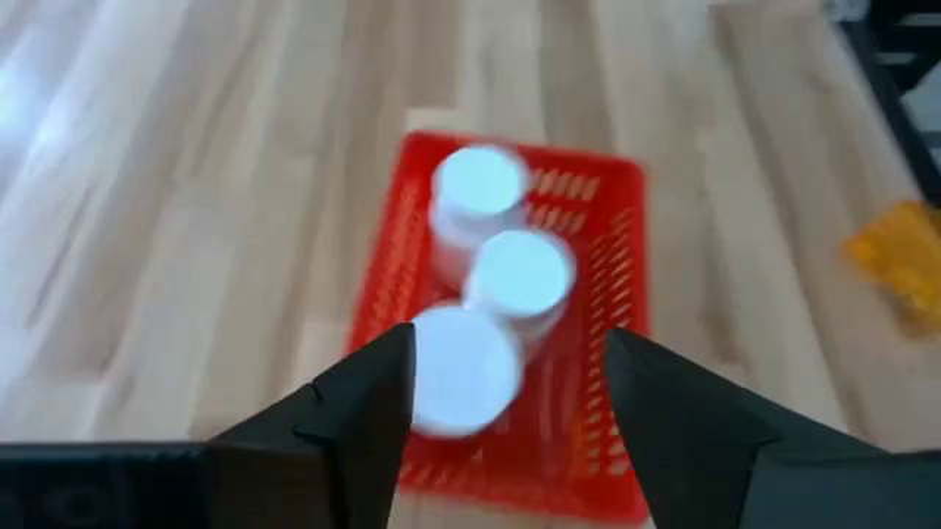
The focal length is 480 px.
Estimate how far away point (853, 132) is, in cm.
30.7
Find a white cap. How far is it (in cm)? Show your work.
Position in the image: (468, 368)
Endpoints: (466, 309), (468, 433)
Size in the image = sqrt((468 - 466)**2 + (433 - 309)**2) = 124 px
Real size ~ 4.2 cm
Distance = focal length * real size / size in the image = 480 * 4.2 / 124 = 16.3 cm
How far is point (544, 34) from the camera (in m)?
0.339
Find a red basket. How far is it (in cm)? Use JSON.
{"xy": [547, 465], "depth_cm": 21.2}
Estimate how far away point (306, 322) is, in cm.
23.9
